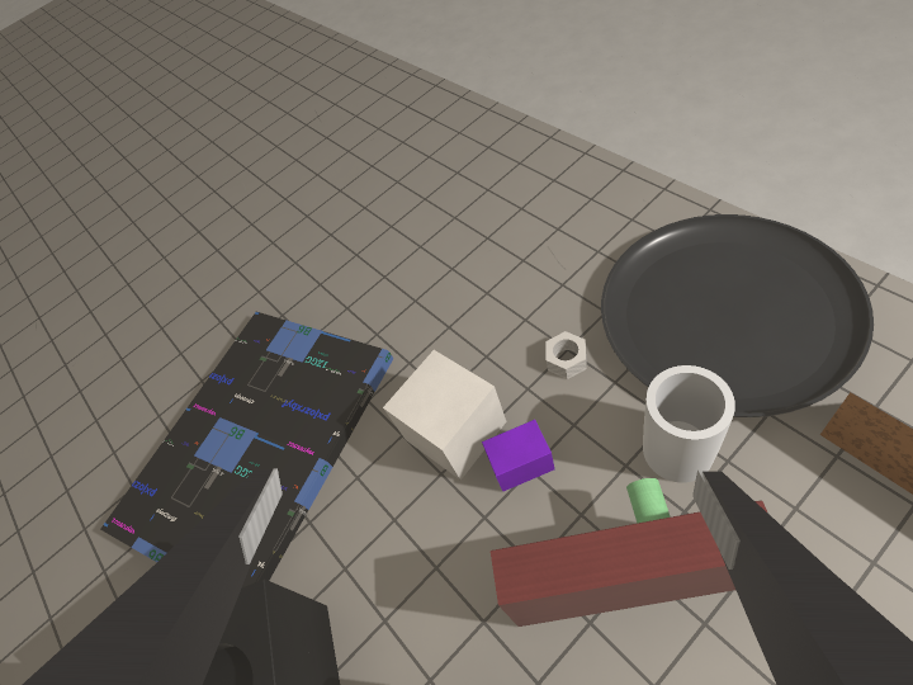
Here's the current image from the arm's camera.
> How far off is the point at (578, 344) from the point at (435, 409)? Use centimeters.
11 cm
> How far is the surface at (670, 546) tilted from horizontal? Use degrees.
0°
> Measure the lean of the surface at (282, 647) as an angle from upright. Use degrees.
0°
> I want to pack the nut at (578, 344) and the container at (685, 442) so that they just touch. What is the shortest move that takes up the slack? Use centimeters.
6 cm
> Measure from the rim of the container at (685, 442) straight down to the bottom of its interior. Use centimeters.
6 cm
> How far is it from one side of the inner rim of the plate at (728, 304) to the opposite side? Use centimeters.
16 cm
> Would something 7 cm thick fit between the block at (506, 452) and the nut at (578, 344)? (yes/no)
no
